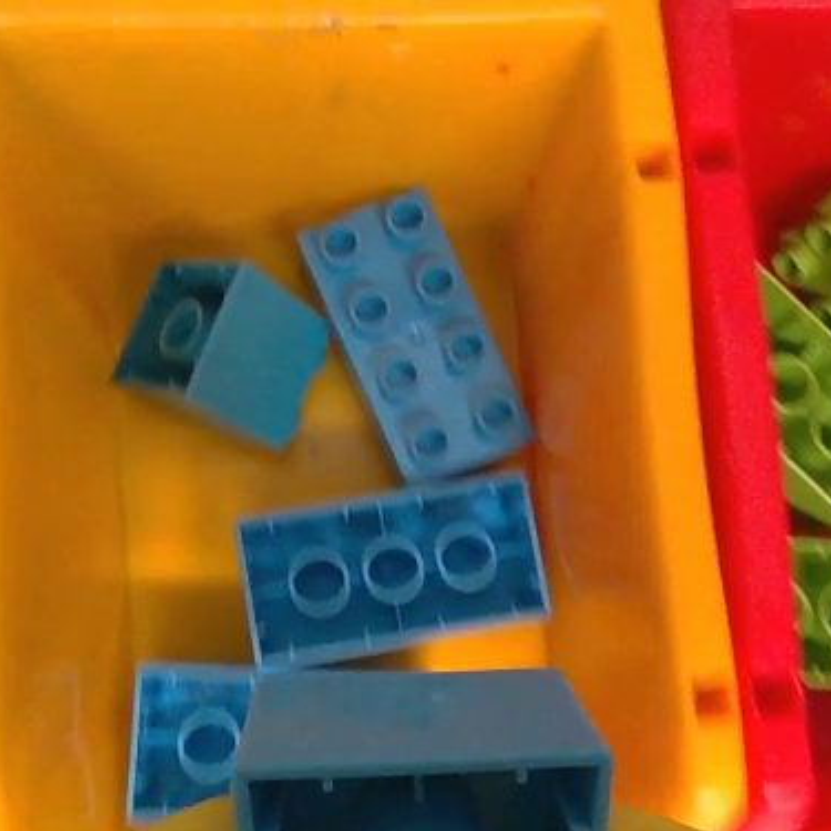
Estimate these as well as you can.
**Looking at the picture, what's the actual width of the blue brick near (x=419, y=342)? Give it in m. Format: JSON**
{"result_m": 0.03}

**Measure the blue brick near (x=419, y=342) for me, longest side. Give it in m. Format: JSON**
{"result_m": 0.06}

